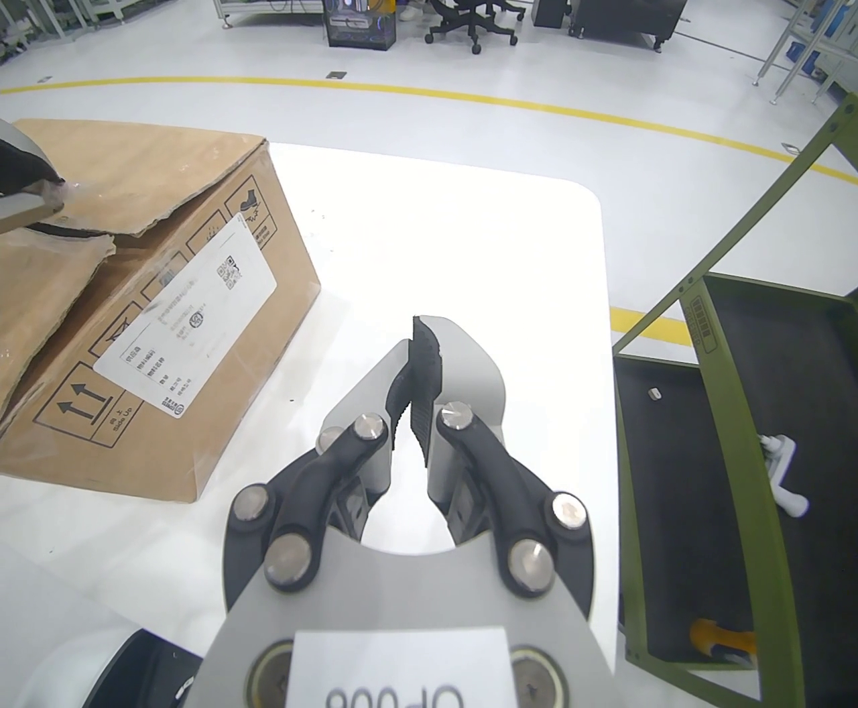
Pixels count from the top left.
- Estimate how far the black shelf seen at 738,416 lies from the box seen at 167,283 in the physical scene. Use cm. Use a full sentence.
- Going straight from the box seen at 167,283 to the black shelf seen at 738,416 covers 68.6 centimetres.
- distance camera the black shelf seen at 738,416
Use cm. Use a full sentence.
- Measured from the camera, the black shelf seen at 738,416 is 43.5 centimetres away.
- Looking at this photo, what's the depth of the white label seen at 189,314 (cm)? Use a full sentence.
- From the viewpoint of this photo, the white label seen at 189,314 is 20.1 centimetres away.
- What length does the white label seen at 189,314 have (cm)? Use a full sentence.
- Along its longest axis, the white label seen at 189,314 measures 12.6 centimetres.
